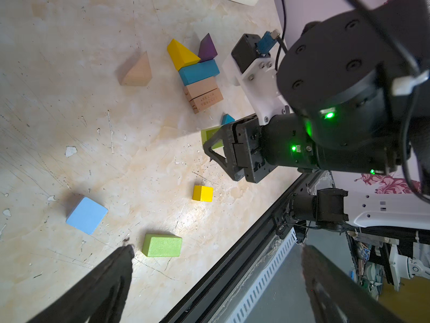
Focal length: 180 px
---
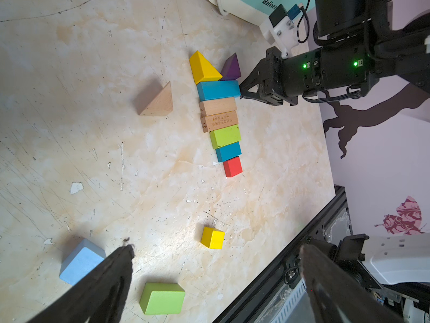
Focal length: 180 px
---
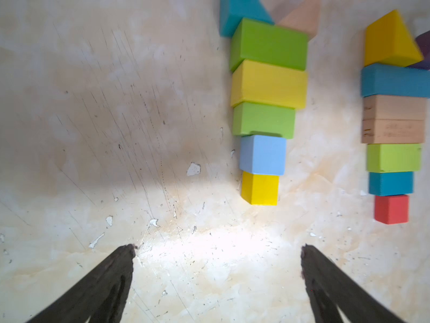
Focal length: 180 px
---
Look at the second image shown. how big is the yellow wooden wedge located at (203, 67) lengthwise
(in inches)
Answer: ~2.0 in
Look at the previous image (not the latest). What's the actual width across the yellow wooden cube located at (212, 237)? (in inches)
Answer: ~1.4 in
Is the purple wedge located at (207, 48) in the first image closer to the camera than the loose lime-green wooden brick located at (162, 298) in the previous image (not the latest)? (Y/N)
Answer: N
